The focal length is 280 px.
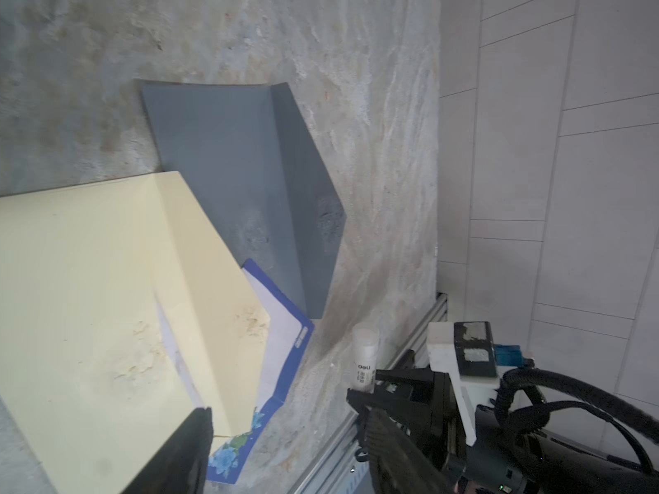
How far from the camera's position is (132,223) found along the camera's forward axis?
0.538 ft

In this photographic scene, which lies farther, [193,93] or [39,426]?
[193,93]

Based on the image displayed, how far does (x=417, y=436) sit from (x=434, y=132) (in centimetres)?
48.3

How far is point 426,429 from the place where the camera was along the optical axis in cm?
25.4

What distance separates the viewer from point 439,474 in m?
0.07

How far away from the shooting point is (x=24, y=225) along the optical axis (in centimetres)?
12.3

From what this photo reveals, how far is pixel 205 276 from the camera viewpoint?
0.20 m

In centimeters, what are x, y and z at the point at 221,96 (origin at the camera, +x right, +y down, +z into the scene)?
(-8.4, -10.8, 20.9)

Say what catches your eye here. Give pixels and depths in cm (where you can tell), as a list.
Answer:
- upright white glue stick [364, 357]
- letter [280, 342]: 28.0 cm
- grey folded envelope [242, 171]: 22.9 cm

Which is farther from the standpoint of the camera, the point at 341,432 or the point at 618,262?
the point at 618,262

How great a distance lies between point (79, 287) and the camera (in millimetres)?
143

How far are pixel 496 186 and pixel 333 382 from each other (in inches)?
19.41

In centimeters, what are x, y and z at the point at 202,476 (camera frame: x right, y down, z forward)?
(-3.7, 6.3, 7.3)

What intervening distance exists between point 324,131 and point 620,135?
0.49 metres

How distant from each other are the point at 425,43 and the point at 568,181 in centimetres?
33.4

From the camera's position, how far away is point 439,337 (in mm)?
232

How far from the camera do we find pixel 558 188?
563 millimetres

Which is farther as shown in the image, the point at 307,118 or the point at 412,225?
the point at 412,225
